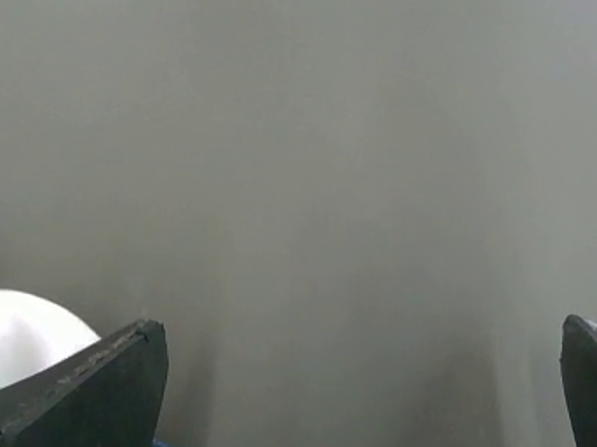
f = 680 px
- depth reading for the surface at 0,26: 0.28 m
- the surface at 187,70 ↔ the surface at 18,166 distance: 0.07 m
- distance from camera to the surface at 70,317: 0.17 m
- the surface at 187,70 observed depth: 0.25 m
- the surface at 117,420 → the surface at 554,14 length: 0.20 m
